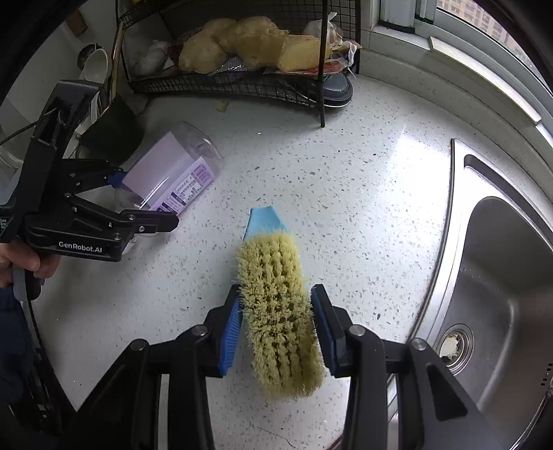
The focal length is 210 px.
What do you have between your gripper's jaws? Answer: A scrub brush
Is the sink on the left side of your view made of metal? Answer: The sink is metal, but it's on the right side of the view.
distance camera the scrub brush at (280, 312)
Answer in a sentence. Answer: The image puts the scrub brush at (280, 312) at a depth of 98 mm.
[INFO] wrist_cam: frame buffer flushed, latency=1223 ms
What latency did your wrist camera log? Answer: 1223 ms
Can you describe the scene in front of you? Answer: I'm looking down at a pale speckled counter beside a metal sink, with a blue and yellow item between the jaws nearest me. Another black gripper, with a hand behind it, is at the left next to a clear bottle with a purple and white label. At the back there is a black wire rack holding some bagged items, near a window.
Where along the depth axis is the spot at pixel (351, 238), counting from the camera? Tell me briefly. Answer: The depth of the spot at pixel (351, 238) is 176 mm.
